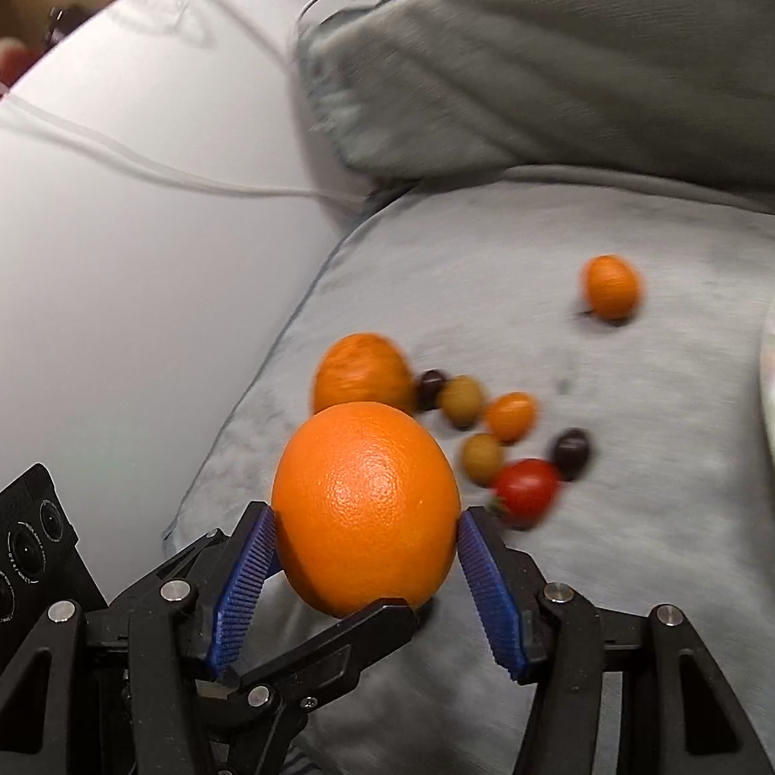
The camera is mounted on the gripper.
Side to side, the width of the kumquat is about 26mm.
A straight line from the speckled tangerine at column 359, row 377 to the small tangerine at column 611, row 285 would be 149mm long.
